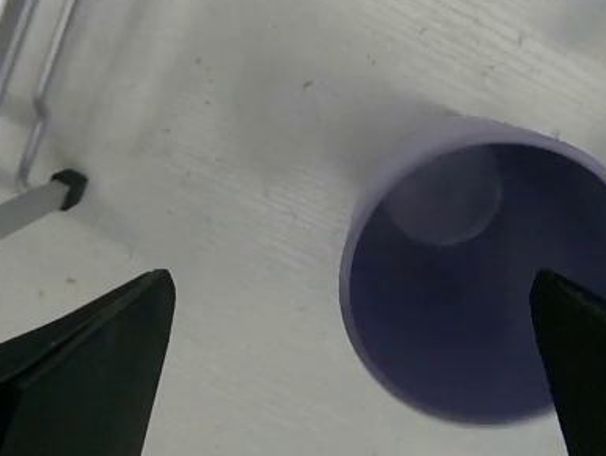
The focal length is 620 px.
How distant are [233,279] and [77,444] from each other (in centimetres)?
16.5

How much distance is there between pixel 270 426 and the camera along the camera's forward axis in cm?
29.1

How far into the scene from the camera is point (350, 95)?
240 millimetres

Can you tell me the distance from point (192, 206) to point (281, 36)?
7.9cm

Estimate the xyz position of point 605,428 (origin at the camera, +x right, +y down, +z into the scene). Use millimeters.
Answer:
(51, 34, 102)

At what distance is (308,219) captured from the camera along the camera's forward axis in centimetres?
25.8

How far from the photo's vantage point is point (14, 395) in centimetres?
8.7

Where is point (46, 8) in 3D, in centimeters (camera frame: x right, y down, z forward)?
(-9.9, -8.5, 24.0)

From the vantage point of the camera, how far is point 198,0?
0.23 metres

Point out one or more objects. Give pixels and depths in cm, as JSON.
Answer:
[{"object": "lavender cup", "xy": [493, 272], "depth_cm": 22.0}]

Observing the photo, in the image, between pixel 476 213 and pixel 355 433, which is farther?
pixel 355 433

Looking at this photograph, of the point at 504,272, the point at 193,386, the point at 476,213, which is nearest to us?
the point at 504,272

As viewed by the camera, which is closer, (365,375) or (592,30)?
(592,30)

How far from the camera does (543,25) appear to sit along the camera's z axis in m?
0.23

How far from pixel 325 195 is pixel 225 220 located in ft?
0.14

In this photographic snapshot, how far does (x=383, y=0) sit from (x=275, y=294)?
129 mm

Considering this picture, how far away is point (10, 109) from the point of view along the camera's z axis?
25.4cm

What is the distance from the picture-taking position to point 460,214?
0.25 meters
